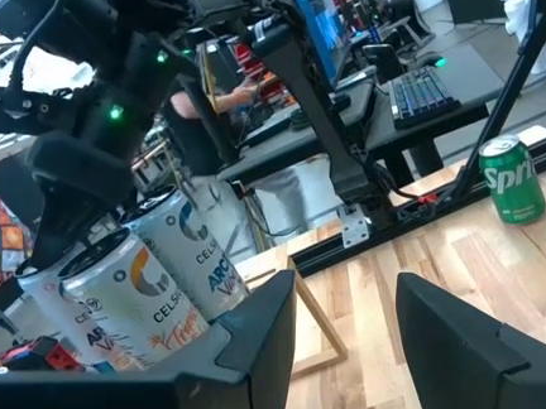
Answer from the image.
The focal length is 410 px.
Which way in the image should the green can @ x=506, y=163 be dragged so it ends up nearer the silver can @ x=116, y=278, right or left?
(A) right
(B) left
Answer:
B
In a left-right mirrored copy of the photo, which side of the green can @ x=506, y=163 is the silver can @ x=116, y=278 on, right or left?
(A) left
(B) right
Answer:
B
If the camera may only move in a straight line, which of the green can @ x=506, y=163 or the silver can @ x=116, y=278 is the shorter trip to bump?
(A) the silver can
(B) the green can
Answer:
A
